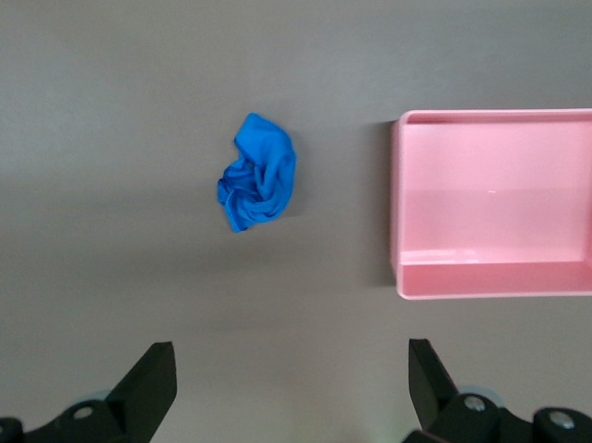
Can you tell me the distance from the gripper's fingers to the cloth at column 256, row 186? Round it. 17 in.
